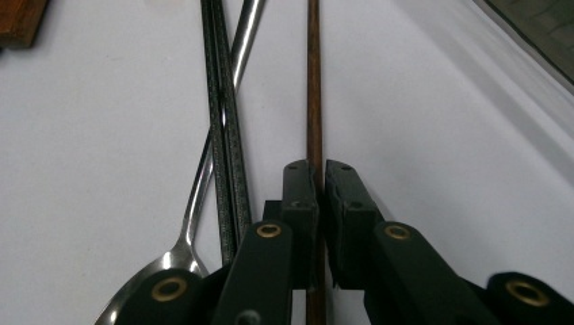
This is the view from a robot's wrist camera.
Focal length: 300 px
Of point (50, 65) and the metal spoon at (203, 183), the one in front from the camera's view is the metal spoon at (203, 183).
The estimated depth of the black chopsticks at (221, 102) from the camera is 12.0 cm.
The range from the camera to the brown chopstick at (313, 81) is 12.3 cm.
When point (548, 237) and point (287, 236) are compared by camera distance, the farther is point (548, 237).
The camera is separated from point (326, 130) by 11.7 cm.
The distance between the lens and point (58, 146) is 11.8 cm.
